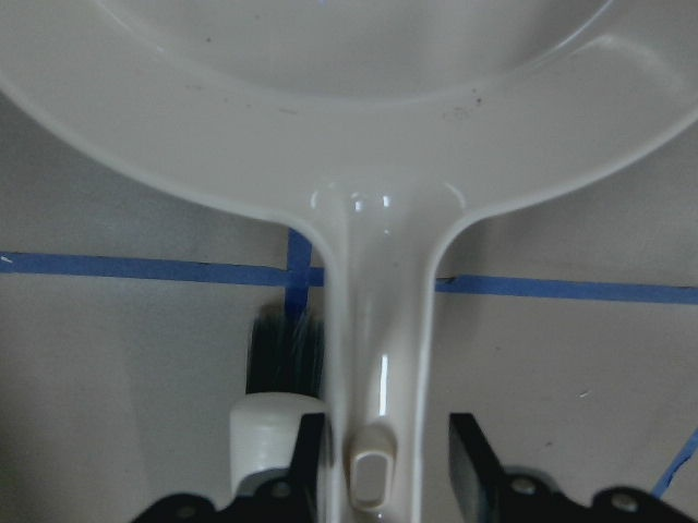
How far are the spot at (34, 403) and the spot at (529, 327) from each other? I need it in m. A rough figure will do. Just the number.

0.24

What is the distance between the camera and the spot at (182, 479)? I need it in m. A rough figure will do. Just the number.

0.28

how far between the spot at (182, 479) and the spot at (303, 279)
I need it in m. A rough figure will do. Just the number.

0.15

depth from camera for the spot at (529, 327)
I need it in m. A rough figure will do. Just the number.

0.24

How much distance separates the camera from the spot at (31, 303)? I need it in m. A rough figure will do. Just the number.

0.21

